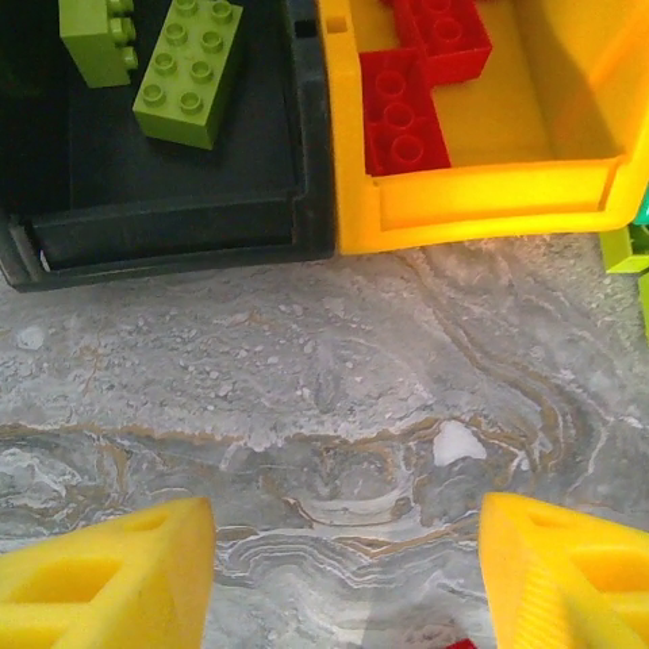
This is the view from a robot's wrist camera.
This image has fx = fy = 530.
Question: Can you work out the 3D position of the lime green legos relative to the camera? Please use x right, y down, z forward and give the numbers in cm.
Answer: [-6.2, -10.9, 22.3]

